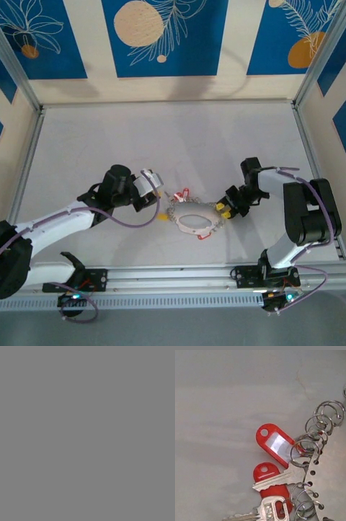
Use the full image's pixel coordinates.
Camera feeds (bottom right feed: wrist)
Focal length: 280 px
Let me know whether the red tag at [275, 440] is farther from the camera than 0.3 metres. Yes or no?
no
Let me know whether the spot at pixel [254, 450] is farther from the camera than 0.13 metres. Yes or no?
yes
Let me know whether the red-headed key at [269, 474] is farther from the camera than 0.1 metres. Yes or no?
yes
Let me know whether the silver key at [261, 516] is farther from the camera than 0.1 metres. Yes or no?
yes
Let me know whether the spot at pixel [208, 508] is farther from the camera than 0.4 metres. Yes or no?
no
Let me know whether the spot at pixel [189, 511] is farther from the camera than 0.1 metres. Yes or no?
yes
